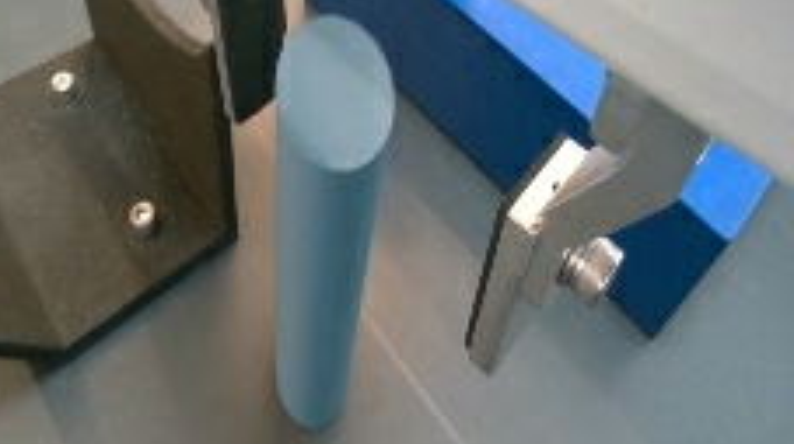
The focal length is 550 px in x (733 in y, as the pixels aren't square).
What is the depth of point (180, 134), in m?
0.226
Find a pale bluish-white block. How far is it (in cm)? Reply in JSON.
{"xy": [334, 85], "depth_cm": 13.1}
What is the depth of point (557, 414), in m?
0.213
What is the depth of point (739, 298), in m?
0.247
